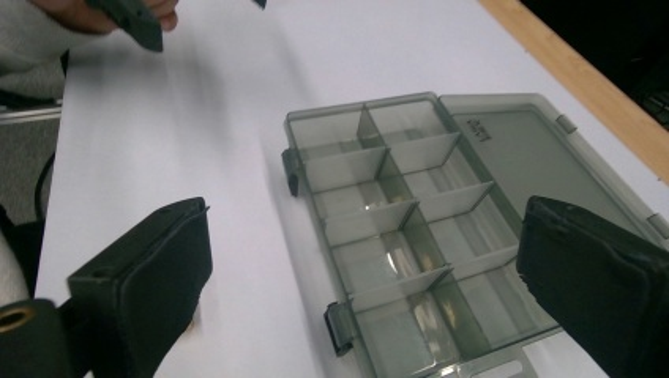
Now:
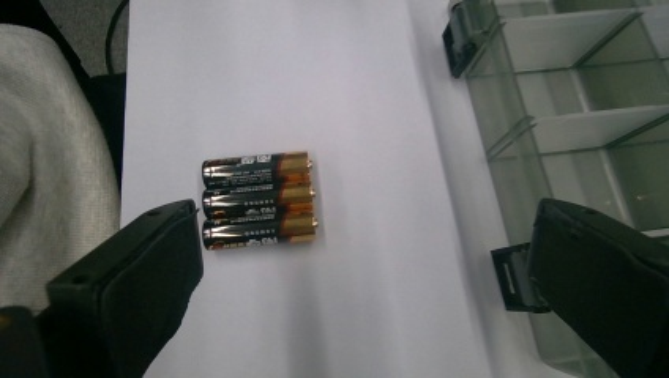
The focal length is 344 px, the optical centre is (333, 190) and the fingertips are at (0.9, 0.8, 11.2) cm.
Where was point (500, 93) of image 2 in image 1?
[311, 206]
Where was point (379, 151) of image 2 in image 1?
[244, 255]
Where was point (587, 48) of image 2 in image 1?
[372, 169]
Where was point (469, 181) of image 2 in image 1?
[309, 267]
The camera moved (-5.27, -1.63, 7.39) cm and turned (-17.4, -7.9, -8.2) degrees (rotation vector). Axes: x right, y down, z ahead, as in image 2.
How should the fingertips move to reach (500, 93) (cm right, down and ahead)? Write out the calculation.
Same point in image 1: (311, 206)
Lens distortion: small
Corrected for the turn = (311, 206) rotated by (17.4, 7.9, 8.2) degrees = (364, 100)
Shift in x = 364 - 500 = -136 px
Pixels from centre = 364 - 333 = 31 px
Depth = (focal length * move right - pixels from centre * move ahead) / shift = (344 * (-5.27) - 31 * 7.39) / (-136) = (-1812.88 - 229.09) / (-136) = -2041.97 / (-136) = 15.0 cm
Right of the camera = (x - centre x) * depth / focal length = (500 - 333) * 15.0 / 344 = 7.3 cm
Down from the camera = (y - centre y) * depth / focal length = (93 - 190) * 15.0 / 344 = -4.2 cm
From the fingertips = (right, down, depth) - fingertips = (7.3, -4.2, 15.0) - (0.9, 0.8, 11.2) = (6.4, -5.0, 3.8) cm
Between the fingers? no
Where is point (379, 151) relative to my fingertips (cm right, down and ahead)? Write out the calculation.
Same point in image 1: (244, 255)
Lens distortion: small
Corrected for the turn = (244, 255) rotated by (17.4, 7.9, 8.2) degrees = (293, 140)
Shift in x = 293 - 379 = -86 px
Pixels from centre = 293 - 333 = -40 px
Depth = (focal length * move right - pixels from centre * move ahead) / shift = (344 * (-5.27) - (-40) * 7.39) / (-86) = (-1812.88 - (-295.6)) / (-86) = -1517.28 / (-86) = 17.6 cm
Right of the camera = (x - centre x) * depth / focal length = (379 - 333) * 17.6 / 344 = 2.4 cm
Down from the camera = (y - centre y) * depth / focal length = (151 - 190) * 17.6 / 344 = -2.0 cm
From the fingertips = (right, down, depth) - fingertips = (2.4, -2.0, 17.6) - (0.9, 0.8, 11.2) = (1.5, -2.8, 6.4) cm
Between the fingers? no
